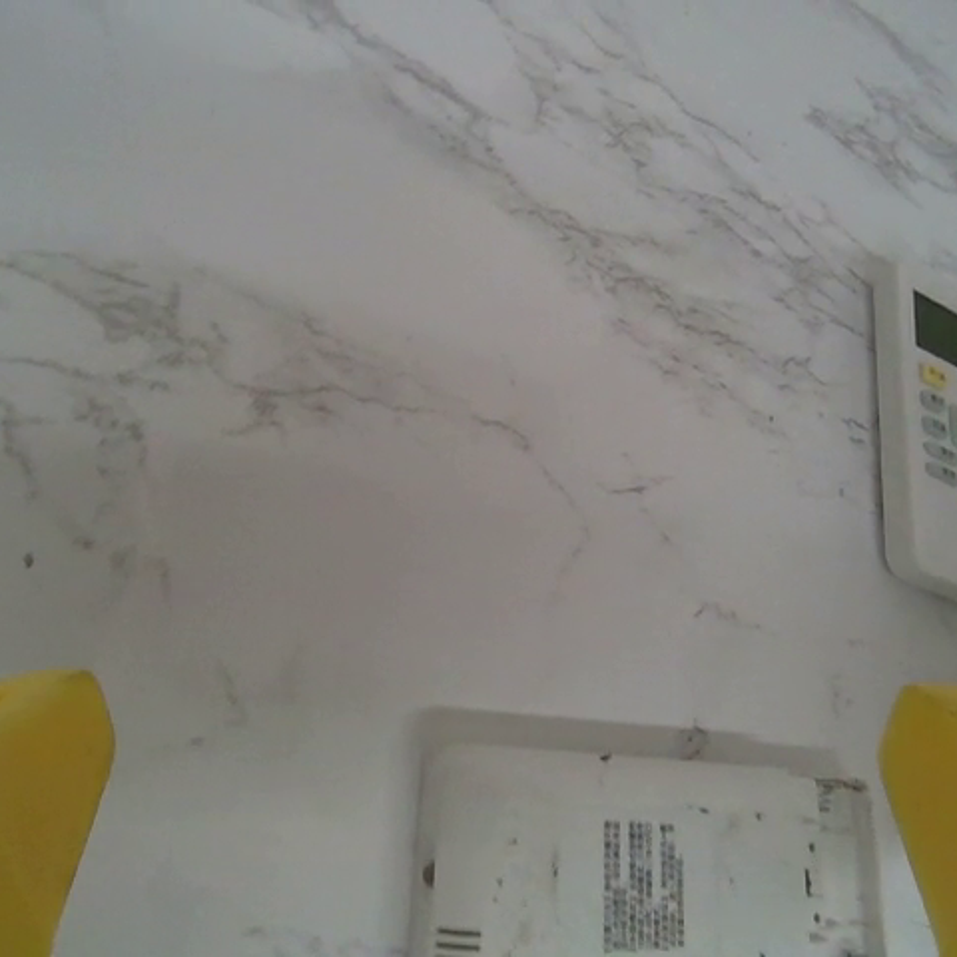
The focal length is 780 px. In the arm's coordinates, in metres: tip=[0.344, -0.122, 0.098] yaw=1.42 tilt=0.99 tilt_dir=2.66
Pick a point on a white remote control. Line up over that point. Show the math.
White remote control: pixel (946, 489)
Spot straight below the gripper: (320, 749)
Error right in the picture ≈ 0.201 m
Error up in the picture ≈ 0.090 m
Picture right, in the arm's axes = (cos(yaw), sin(yaw)) = (cos(1.42), sin(1.42)) = (0.150, 0.989)
Picture up, in the arm's axes = (-sin(yaw), cos(yaw)) = (-0.989, 0.150)
Move = error right × picture right + error up × picture up = 0.201 × (0.150, 0.989) + 0.090 × (-0.989, 0.150) = (-0.059, 0.212) m
New position = tip + move = (0.344, -0.122) + (-0.059, 0.212) = (0.285, 0.090) m
Length of the move = √((-0.059)² + 0.212²) = 0.220 m
Lined up already (within 0.02 m)? 0.220 ≥ 0.02, so no
